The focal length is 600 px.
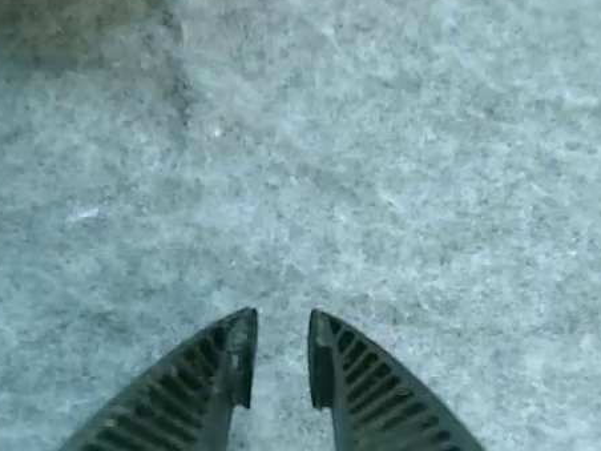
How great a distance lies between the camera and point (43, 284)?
0.459 feet

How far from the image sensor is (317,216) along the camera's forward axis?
0.14 metres

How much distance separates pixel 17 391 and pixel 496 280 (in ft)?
0.37

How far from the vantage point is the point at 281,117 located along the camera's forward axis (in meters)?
0.15

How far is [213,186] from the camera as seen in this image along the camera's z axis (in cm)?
14.5

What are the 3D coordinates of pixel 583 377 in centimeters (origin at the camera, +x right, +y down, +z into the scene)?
(6.5, 3.5, 13.8)

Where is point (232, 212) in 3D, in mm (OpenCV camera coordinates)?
(-16, -3, 144)

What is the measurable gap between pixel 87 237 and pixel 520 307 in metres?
0.10

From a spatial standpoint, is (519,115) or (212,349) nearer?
(212,349)

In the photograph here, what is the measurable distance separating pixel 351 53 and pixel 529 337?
3.22 inches

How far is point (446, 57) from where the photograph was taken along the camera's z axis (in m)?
0.15

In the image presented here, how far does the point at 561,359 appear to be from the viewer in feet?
0.46

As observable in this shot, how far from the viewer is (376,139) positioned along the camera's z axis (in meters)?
0.15

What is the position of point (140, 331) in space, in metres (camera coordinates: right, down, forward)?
(-0.036, 0.024, 0.138)

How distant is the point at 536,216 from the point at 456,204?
20 mm

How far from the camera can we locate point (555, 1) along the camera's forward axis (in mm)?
156

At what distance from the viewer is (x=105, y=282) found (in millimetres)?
140

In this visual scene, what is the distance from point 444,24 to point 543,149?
4.1 centimetres
